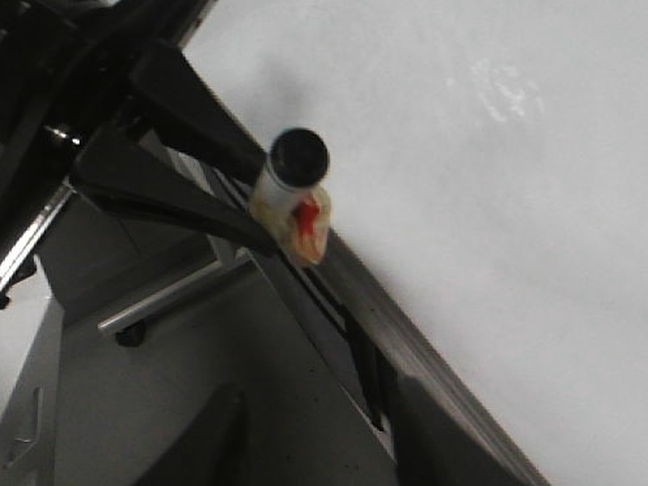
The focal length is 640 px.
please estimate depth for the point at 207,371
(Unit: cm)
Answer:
About 134.1 cm.
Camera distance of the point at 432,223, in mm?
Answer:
About 269 mm.
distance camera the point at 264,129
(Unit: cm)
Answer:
About 35.3 cm.
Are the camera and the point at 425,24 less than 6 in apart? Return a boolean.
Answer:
False
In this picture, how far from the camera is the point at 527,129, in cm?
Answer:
About 24.1 cm.
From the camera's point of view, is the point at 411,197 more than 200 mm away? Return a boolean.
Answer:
True
